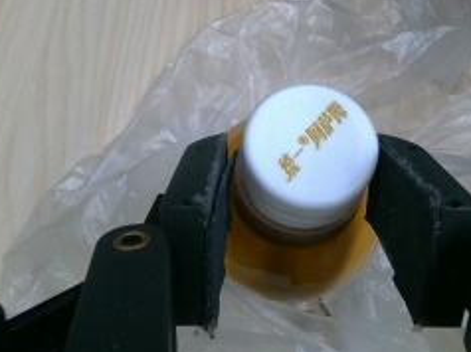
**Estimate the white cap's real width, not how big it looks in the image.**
2.4 centimeters

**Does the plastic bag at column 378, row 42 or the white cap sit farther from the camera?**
The plastic bag

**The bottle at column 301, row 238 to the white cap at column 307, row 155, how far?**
2.1 centimeters

